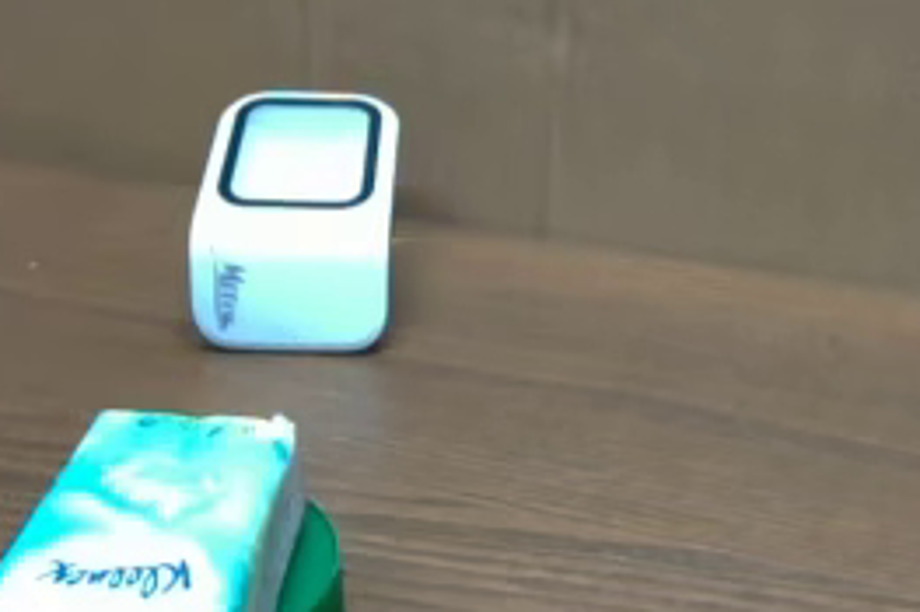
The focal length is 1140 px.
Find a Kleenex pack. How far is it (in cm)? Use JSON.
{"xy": [124, 610], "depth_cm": 21.1}
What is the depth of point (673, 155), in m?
0.622
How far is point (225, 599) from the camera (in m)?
0.215
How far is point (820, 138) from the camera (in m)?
0.594
